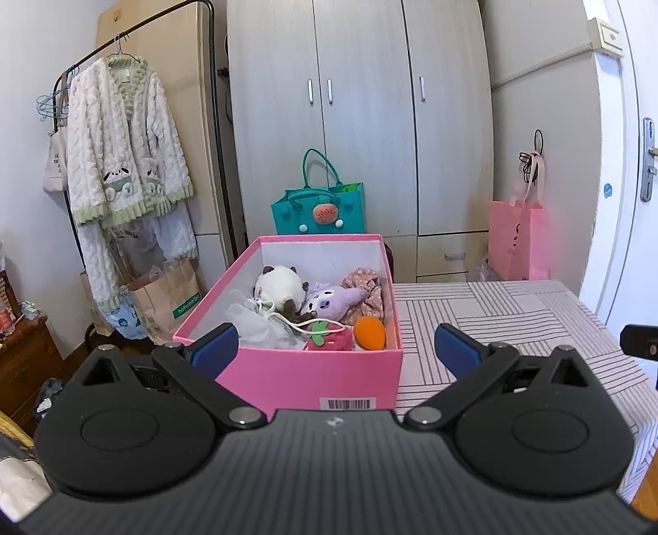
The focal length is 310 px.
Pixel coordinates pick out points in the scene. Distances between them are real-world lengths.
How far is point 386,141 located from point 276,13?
0.694 metres

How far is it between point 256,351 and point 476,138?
1210 millimetres

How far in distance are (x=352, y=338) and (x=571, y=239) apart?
70.1 cm

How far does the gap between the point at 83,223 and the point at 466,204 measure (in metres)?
1.464

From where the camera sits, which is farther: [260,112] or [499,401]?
[260,112]

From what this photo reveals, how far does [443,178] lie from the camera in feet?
3.815

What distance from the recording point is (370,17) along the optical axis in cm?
92.8

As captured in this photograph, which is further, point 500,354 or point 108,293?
point 108,293

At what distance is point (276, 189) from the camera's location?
118.5 centimetres

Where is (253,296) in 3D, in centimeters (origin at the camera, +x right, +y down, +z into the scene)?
(-12.4, 6.5, 46.6)

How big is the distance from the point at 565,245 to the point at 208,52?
155.6 cm

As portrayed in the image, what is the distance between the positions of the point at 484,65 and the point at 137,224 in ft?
5.640

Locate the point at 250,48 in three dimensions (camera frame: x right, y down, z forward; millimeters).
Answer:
(-322, -806, 978)

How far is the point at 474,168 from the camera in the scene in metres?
1.141

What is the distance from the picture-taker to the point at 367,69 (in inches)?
39.83

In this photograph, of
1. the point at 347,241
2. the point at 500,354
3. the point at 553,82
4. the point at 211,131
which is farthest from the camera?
the point at 211,131

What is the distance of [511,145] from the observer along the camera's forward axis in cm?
99.7

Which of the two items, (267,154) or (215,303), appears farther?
(267,154)

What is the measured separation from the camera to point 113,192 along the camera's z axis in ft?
2.816

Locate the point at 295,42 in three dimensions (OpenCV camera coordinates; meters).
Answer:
(-0.143, -0.814, 0.972)

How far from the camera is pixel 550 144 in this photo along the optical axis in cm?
71.9

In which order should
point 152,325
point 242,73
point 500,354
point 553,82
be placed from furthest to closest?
1. point 152,325
2. point 242,73
3. point 553,82
4. point 500,354

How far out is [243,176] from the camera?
1167 mm
